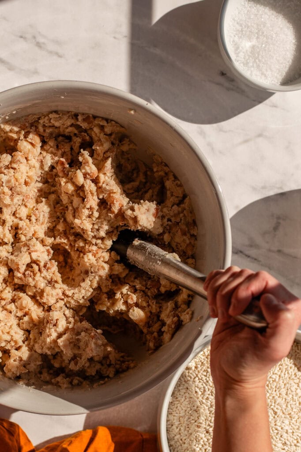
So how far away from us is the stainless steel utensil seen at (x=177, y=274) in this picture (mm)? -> About 683 millimetres.
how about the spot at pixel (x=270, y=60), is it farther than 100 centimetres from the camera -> no
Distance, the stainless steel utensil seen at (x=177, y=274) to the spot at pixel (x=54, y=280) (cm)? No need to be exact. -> Approximately 15 centimetres.
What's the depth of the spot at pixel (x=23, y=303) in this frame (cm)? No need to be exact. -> 74 centimetres or so.
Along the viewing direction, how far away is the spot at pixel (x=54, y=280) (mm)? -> Approximately 744 millimetres.
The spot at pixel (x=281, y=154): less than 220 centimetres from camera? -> yes
